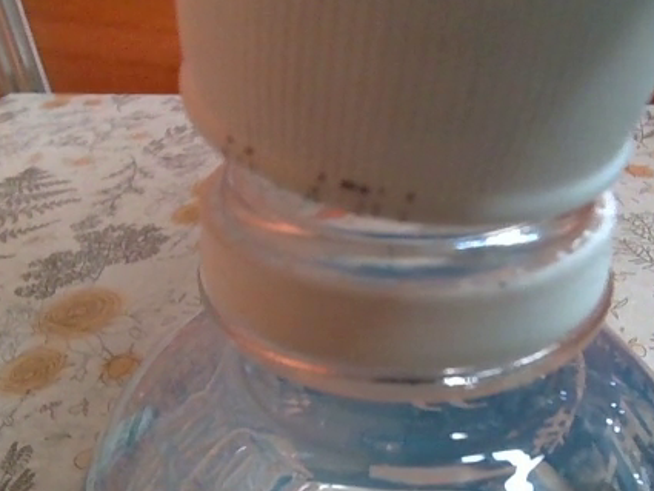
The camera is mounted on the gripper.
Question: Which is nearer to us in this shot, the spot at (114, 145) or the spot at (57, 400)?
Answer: spot at (57, 400)

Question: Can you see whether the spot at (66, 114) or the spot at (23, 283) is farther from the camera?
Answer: spot at (66, 114)

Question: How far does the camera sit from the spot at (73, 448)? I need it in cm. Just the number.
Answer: 21.8

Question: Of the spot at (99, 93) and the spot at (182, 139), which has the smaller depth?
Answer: spot at (182, 139)

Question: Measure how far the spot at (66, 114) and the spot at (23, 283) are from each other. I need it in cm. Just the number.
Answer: 30.8

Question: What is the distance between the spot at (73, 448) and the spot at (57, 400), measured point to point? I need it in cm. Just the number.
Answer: 3.0

